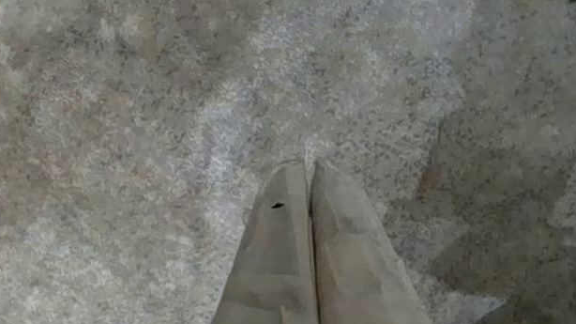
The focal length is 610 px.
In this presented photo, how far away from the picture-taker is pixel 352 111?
448 millimetres

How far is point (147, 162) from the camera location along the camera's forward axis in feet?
1.500

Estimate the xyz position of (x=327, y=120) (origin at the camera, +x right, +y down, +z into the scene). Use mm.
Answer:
(28, -29, 449)

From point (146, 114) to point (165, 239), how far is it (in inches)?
3.97

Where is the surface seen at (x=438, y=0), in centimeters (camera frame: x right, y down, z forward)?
(10.1, -10.8, 42.8)

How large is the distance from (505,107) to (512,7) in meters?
0.068

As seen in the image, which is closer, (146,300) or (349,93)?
(349,93)

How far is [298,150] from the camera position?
455mm

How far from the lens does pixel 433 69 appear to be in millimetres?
440

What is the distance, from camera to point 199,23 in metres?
0.431

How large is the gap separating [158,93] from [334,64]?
0.423 ft

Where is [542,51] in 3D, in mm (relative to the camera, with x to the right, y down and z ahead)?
(175, -75, 437)

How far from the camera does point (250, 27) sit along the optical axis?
432 mm

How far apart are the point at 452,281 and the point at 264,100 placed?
207mm

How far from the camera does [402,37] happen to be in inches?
17.09

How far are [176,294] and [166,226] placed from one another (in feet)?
0.196

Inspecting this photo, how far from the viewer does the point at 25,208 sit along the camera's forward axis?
46.6 cm

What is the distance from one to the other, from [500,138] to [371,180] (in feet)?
0.319

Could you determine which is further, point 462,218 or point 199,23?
point 462,218

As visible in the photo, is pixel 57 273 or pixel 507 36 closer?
pixel 507 36

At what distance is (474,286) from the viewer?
1.592 feet
